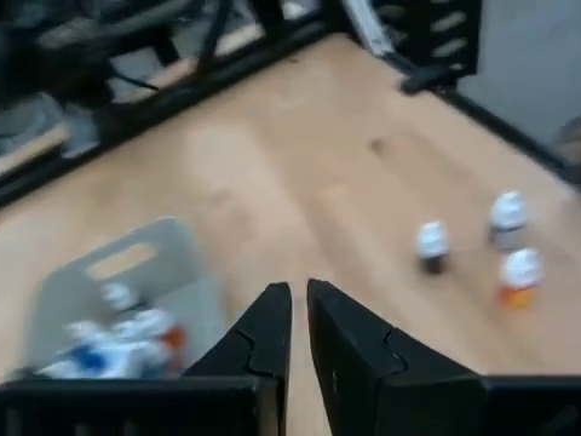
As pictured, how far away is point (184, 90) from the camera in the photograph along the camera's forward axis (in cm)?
57.2

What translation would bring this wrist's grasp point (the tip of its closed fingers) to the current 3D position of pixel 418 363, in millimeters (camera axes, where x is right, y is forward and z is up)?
(19, -47, -3)

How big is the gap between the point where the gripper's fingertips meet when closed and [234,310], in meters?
0.233

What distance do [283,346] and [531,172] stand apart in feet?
1.112

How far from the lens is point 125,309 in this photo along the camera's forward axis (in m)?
0.335

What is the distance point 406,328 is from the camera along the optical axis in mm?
282

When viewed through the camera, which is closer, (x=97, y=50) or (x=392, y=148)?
(x=97, y=50)

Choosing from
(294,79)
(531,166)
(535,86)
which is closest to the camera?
(531,166)

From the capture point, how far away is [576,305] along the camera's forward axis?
0.862 ft

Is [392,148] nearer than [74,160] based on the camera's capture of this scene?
Yes

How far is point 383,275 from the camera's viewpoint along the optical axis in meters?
0.314

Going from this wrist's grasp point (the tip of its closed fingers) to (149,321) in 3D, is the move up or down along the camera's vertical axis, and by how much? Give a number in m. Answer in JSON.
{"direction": "down", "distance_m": 0.054}

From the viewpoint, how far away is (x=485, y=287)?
0.286m

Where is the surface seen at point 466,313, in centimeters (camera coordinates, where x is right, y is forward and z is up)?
(12.0, 27.8, -6.5)

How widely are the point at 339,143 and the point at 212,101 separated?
24.1 cm

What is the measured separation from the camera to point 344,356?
75 mm

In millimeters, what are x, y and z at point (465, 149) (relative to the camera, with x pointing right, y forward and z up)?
(159, 372, 63)

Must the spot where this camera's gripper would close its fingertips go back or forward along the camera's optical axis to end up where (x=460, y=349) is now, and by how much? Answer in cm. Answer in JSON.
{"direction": "forward", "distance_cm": 15.5}

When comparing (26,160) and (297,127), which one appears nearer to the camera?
(297,127)

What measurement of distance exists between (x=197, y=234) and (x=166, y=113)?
10.22 inches

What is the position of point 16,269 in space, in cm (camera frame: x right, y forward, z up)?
(-33.8, 45.3, -6.3)

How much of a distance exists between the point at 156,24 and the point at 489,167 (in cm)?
65.0

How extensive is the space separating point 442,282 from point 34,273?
43.8cm

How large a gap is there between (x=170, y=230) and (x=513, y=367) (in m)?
0.246

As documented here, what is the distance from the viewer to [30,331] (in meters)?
0.270

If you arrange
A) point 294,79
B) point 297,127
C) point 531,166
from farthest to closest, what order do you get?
point 294,79 → point 297,127 → point 531,166

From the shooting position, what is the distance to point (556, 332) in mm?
256
